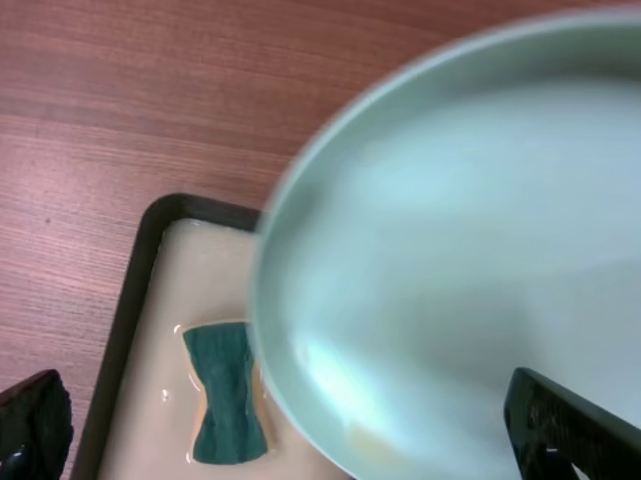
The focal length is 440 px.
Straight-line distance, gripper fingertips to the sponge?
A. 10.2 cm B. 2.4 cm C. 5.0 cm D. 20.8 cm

D. 20.8 cm

